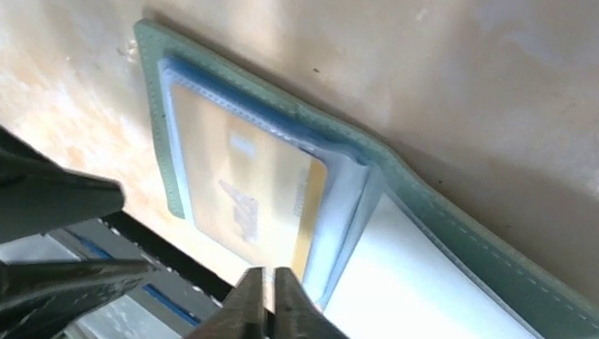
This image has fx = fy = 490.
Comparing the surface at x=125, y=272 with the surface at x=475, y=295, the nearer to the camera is the surface at x=475, y=295.
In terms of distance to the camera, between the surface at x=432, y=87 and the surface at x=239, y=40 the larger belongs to the surface at x=239, y=40.
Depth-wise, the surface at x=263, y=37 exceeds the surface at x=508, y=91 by 0.029 m.
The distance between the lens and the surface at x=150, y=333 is 0.469 m.
